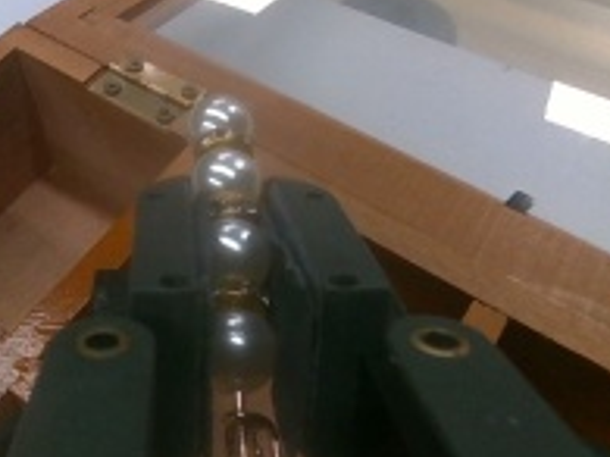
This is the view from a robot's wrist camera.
What depth does the camera see the spot at pixel x=452, y=23 at? No need to be exact. Answer: 25 centimeters
What depth does the camera see the spot at pixel x=286, y=48 at? No need to be exact. Answer: 24 centimeters
What depth does the camera see the spot at pixel x=283, y=392 at? No need to be exact. Answer: 9 centimeters
What depth does the camera see the spot at pixel x=14, y=217 at? No need to be exact. Answer: 19 centimeters
What depth does the camera see the spot at pixel x=420, y=236 at? No need to be exact. Answer: 14 centimeters
What depth does the camera see the spot at pixel x=242, y=239 at? No need to be exact. Answer: 9 centimeters
